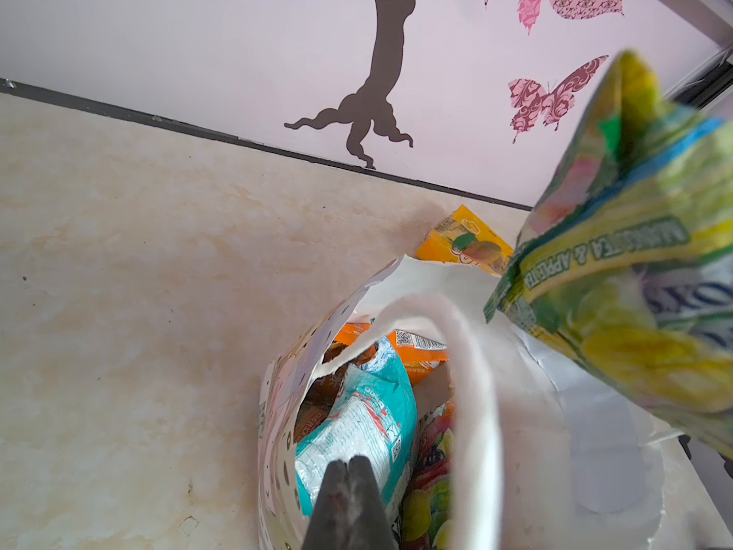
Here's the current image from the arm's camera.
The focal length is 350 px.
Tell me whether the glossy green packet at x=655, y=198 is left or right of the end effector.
right
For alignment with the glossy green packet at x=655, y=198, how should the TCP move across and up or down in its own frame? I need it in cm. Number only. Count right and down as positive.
(6.3, -7.1)
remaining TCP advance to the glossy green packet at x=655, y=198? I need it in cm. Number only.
0.8
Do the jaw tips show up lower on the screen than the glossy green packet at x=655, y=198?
yes
